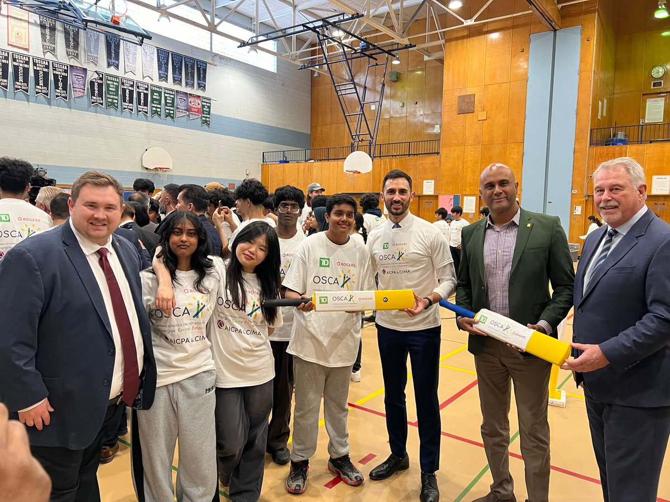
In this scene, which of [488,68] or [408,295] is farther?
[488,68]

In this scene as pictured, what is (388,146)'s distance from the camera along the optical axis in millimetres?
20125

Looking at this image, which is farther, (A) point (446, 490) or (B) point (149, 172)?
(B) point (149, 172)

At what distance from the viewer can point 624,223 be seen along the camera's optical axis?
2.09 metres

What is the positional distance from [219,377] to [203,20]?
18.2m

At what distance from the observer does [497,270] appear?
8.40 feet

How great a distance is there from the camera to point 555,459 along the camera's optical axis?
10.8 feet

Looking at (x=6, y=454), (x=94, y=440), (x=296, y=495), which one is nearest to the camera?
(x=6, y=454)

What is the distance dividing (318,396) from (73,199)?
1.84m

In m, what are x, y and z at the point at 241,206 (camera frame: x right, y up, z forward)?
(-0.86, 0.41, 3.87)

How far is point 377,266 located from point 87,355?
6.17ft

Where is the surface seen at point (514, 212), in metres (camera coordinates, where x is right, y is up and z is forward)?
(1.10, 0.24, 2.58)

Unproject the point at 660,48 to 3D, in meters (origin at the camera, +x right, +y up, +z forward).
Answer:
(11.45, 7.13, 14.87)

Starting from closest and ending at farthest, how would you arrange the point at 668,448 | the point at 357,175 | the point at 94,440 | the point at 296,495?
the point at 94,440, the point at 296,495, the point at 668,448, the point at 357,175

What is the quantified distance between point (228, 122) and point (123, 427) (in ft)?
54.0

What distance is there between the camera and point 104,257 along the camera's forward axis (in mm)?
1916

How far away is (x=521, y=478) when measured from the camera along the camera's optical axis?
3.02m

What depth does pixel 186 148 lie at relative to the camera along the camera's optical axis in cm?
1653

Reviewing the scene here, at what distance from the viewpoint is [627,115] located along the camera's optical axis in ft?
50.9

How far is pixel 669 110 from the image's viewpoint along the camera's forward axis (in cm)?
1478

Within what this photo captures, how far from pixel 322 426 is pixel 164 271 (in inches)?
90.0

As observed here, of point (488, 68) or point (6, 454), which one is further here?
point (488, 68)

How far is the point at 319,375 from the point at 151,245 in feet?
6.14
